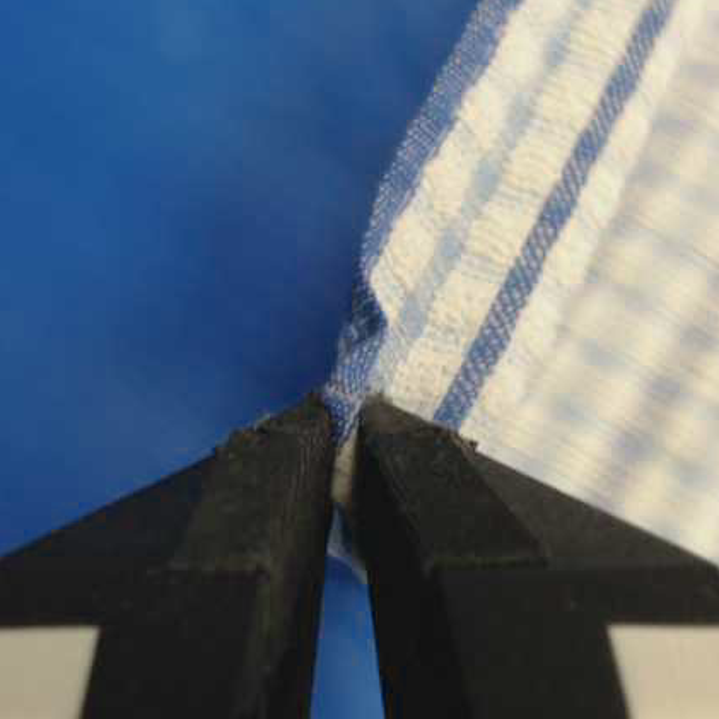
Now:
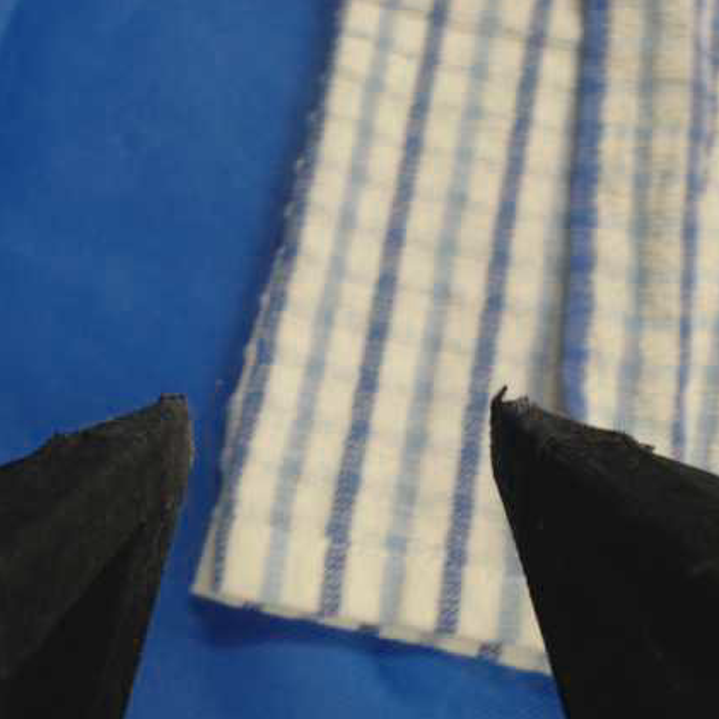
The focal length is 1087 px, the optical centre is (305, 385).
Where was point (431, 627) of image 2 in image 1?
out of view
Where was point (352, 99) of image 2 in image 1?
out of view
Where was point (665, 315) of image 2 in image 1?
out of view
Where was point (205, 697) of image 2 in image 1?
out of view
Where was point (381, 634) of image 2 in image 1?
out of view
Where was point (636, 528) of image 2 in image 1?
on the gripper
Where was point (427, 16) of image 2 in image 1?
out of view
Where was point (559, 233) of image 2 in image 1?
out of view
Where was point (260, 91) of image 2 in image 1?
out of view
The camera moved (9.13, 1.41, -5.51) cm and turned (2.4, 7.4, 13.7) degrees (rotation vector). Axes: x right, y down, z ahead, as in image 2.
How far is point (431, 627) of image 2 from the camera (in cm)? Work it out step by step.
In image 1: out of view, so can't triangulate
Depth: about 24.9 cm
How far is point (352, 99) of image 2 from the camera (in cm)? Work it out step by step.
In image 1: out of view, so can't triangulate
Depth: about 29.0 cm
